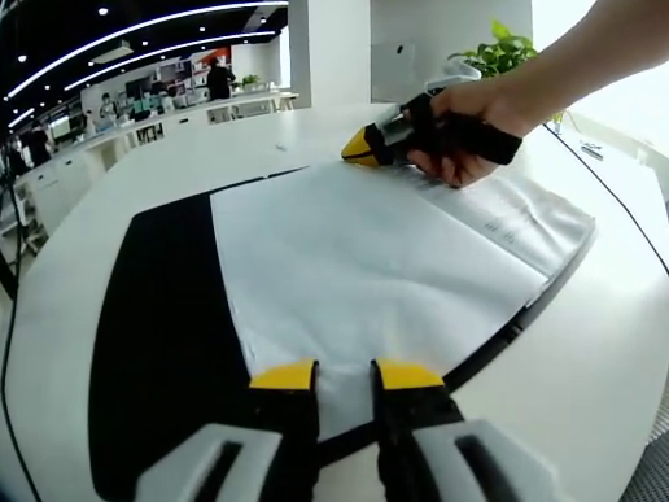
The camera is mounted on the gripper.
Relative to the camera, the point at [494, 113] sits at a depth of 19 centimetres.
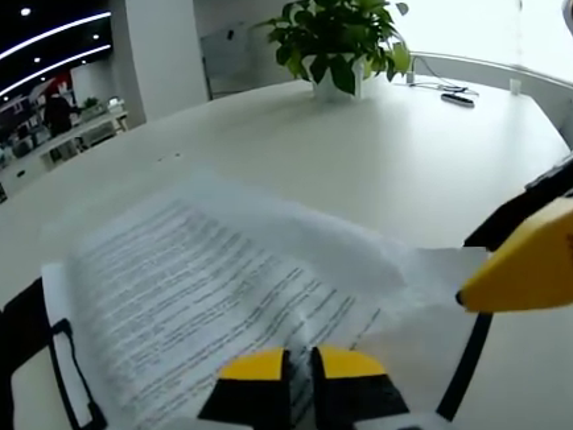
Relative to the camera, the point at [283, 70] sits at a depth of 260 centimetres.
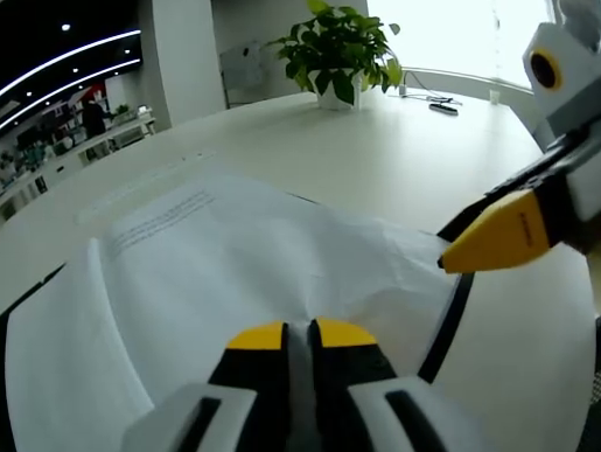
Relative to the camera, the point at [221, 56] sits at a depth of 284 centimetres.
